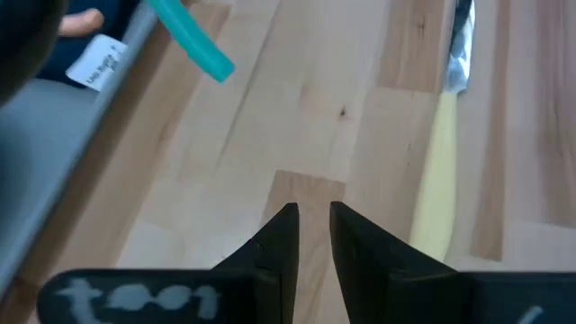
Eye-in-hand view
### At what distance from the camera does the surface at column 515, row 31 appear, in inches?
8.0

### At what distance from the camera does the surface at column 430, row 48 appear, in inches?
8.3

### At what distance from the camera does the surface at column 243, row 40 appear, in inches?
9.7

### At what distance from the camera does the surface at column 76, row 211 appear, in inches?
8.3

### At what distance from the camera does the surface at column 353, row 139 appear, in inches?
7.6

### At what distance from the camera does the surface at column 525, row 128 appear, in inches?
6.9

